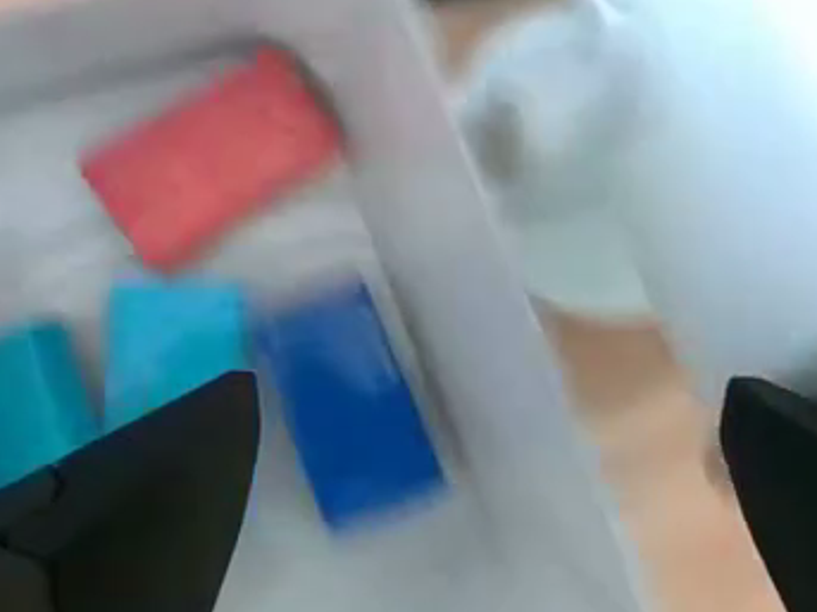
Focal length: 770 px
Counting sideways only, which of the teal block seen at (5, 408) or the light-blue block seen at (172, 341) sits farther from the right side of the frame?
the teal block

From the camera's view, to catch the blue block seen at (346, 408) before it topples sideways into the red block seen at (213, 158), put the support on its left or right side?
left

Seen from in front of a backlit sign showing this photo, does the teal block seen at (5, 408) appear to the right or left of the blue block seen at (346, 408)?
left

